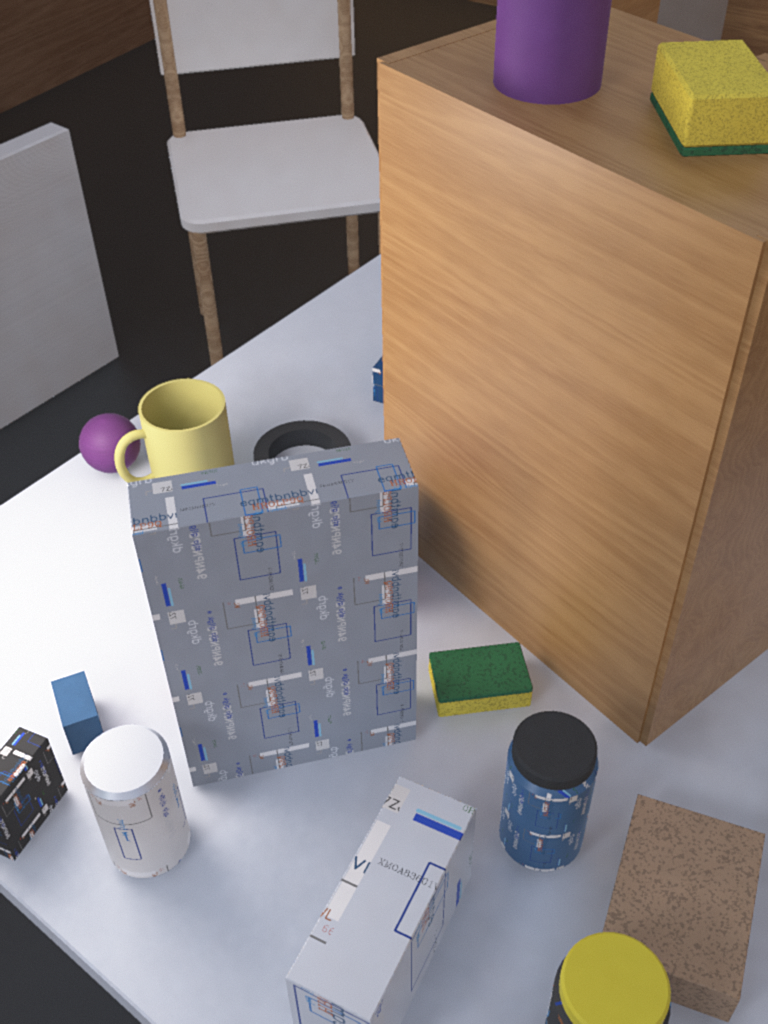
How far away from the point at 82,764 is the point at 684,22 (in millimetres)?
3099

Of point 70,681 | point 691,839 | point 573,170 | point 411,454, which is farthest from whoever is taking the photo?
point 411,454

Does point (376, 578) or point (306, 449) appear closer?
point (376, 578)

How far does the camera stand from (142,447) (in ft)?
4.125

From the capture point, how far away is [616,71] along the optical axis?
79.8cm

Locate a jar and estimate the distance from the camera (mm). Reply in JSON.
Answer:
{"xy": [548, 790], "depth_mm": 789}

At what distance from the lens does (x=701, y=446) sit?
0.728 metres

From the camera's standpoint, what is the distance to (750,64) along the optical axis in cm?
70.3

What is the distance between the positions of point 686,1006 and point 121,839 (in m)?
0.433

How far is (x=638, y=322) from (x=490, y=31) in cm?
30.0

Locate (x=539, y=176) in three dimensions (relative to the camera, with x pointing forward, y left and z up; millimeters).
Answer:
(735, -105, 227)

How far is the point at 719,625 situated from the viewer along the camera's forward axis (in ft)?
2.963

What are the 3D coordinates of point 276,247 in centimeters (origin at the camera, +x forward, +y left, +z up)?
(295.4, 29.2, 71.8)

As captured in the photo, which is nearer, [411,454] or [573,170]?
[573,170]

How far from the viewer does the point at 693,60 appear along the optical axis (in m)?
0.709

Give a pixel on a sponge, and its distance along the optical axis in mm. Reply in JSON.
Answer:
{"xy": [479, 679], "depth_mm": 973}

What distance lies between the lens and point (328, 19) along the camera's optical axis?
2.313 metres

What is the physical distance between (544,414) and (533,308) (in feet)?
0.291

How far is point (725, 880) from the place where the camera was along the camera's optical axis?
0.816m
